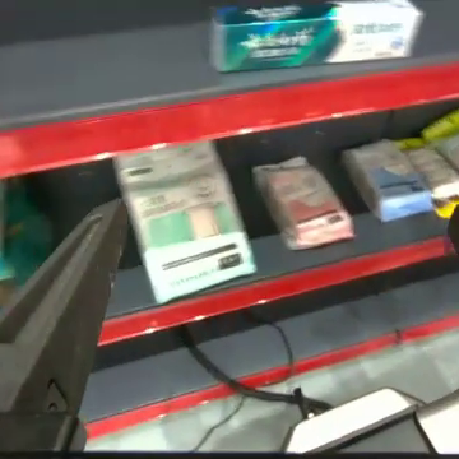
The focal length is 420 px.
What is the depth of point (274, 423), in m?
1.095
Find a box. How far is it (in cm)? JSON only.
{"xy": [324, 32], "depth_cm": 41.9}
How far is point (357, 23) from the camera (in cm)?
41.6
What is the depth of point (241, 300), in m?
0.736
